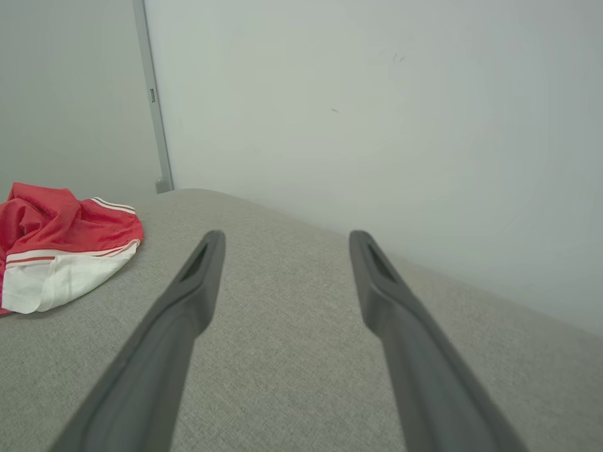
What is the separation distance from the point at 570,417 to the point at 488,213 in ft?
1.041

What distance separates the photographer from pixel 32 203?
1.190 feet

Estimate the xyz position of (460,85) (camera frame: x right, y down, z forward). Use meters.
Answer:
(0.233, -0.206, 0.462)

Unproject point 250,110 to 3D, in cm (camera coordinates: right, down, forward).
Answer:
(-11.9, -26.8, 71.6)

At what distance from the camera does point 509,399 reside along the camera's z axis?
256mm

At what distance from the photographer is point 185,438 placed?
0.708 ft

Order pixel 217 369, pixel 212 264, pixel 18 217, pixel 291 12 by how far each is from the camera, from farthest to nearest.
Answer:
pixel 291 12 > pixel 18 217 > pixel 217 369 > pixel 212 264

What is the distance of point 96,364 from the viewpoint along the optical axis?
26.1 centimetres

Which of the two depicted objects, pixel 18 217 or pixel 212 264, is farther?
pixel 18 217

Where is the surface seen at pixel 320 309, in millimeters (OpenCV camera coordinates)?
(20, 88, 332)

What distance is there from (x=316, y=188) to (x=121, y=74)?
2.016ft

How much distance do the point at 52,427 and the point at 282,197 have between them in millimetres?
593

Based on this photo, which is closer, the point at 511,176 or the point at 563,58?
the point at 563,58

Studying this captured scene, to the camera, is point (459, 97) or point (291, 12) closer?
point (459, 97)

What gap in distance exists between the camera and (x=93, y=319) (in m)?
0.305

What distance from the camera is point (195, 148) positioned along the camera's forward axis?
2.904 ft

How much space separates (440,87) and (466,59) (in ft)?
0.160

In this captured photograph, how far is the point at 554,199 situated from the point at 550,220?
1.23 inches

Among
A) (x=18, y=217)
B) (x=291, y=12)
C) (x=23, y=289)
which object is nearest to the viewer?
(x=23, y=289)

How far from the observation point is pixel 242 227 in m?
0.494

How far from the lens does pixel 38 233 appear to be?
0.345m

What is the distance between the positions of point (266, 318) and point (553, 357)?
276 mm

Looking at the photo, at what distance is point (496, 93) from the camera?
1.448ft
